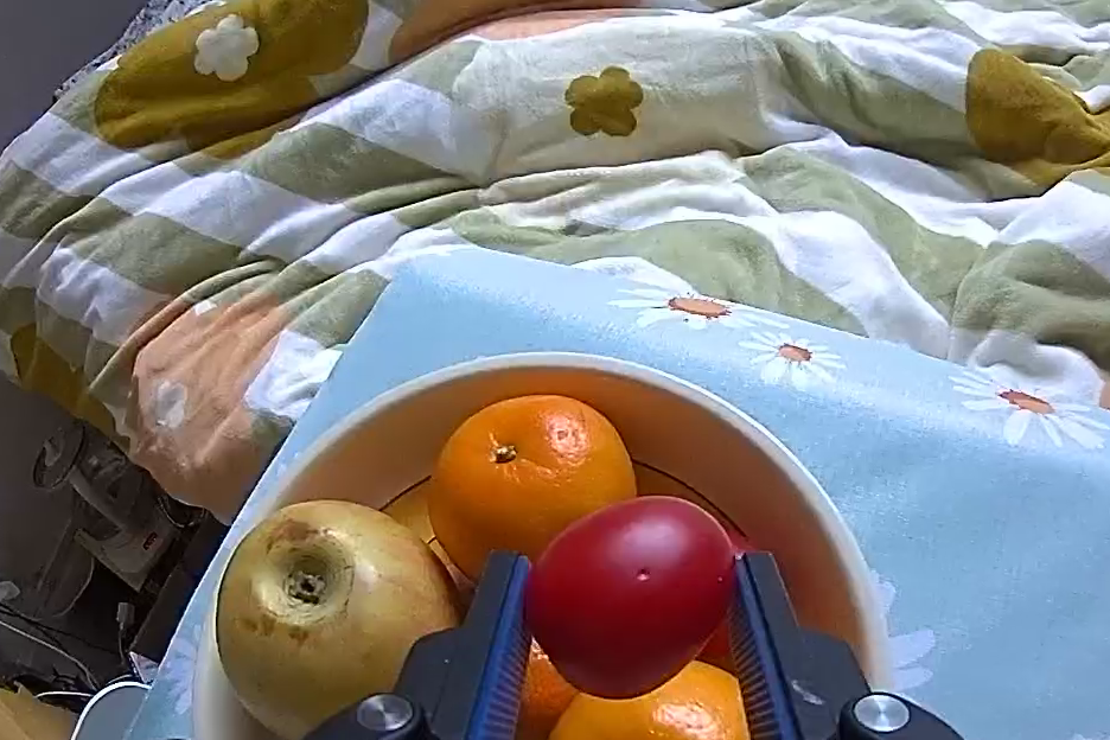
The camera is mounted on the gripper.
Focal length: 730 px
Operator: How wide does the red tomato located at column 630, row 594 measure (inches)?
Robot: 1.4
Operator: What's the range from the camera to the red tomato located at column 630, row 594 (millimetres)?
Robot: 106
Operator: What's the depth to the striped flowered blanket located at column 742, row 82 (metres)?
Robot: 0.547
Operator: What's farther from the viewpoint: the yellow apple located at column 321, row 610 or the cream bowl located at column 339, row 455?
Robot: cream bowl
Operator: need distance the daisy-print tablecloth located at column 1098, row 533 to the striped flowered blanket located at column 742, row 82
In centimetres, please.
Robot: 46.6
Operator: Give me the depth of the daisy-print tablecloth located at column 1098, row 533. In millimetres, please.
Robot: 191
